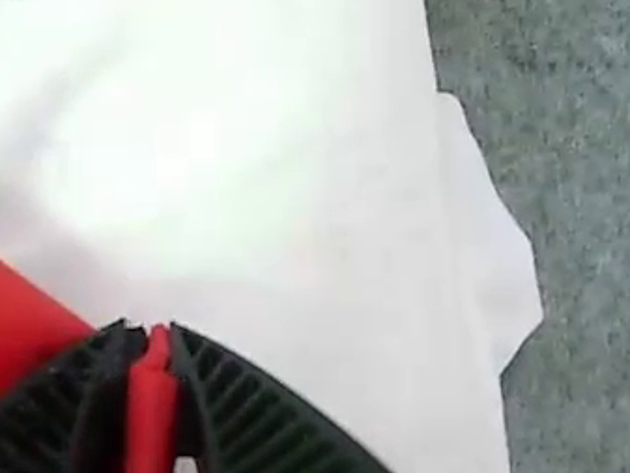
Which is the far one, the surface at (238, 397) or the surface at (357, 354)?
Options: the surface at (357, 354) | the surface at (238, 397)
the surface at (357, 354)
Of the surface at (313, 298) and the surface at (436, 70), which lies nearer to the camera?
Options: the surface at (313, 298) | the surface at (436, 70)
the surface at (313, 298)
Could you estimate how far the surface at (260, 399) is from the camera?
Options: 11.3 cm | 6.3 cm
11.3 cm
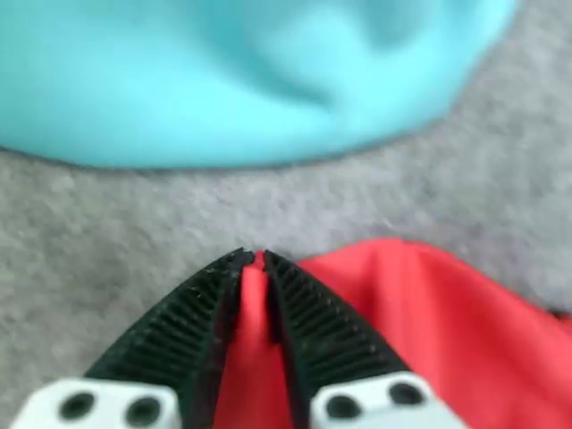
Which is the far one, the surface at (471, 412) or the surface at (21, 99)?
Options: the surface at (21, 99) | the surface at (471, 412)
the surface at (471, 412)
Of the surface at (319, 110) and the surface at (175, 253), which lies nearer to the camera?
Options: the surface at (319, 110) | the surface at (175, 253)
the surface at (319, 110)
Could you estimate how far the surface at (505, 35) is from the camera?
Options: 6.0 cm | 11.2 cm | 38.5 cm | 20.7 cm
11.2 cm
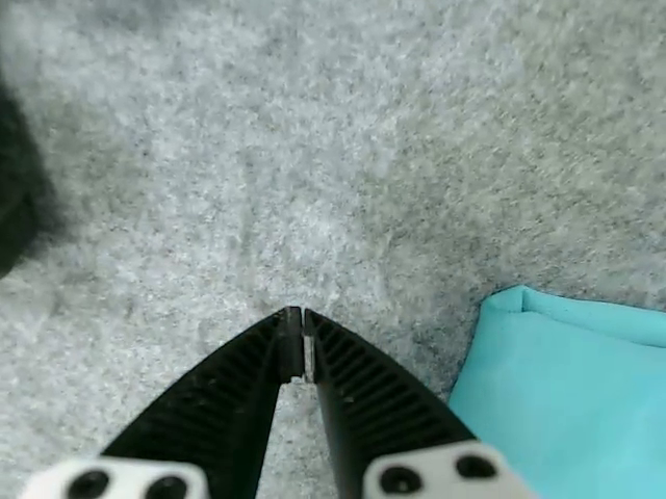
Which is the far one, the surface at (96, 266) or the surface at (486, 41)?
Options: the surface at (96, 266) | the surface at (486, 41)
the surface at (96, 266)
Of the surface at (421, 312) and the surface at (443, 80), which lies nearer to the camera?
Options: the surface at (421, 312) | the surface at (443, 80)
the surface at (443, 80)
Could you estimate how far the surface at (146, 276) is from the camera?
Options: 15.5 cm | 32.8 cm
15.5 cm
